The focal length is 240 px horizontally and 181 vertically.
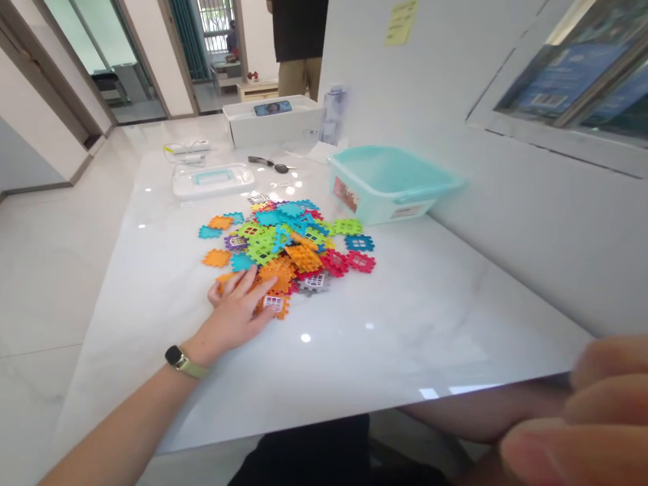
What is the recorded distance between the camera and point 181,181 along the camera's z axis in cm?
62.8

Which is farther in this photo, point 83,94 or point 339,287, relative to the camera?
point 83,94

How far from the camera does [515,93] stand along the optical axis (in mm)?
430

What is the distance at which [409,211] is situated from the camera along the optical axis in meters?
0.555

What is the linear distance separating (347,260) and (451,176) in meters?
0.281

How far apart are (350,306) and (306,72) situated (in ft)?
6.229

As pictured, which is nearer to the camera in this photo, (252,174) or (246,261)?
(246,261)

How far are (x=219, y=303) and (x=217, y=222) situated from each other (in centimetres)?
26.9

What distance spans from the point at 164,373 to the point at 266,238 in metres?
0.296

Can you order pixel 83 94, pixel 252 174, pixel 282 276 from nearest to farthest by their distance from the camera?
pixel 282 276 → pixel 252 174 → pixel 83 94

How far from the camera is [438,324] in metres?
0.410

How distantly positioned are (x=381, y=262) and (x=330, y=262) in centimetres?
10.6

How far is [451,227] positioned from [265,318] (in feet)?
1.445

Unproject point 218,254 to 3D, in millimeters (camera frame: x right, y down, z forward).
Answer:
(-213, 31, 450)

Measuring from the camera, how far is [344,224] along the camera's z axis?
0.552 metres

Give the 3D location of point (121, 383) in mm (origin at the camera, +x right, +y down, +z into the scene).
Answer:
(-278, 265, 276)

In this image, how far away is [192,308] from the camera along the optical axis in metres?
0.363

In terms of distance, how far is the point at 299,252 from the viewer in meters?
0.398

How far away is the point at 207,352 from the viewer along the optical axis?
0.273 m

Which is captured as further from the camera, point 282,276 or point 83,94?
point 83,94

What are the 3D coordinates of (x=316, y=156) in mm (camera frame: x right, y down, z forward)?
(-27, -375, 797)

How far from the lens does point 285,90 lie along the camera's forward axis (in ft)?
5.229

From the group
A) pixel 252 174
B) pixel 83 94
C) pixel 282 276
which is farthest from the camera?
pixel 83 94
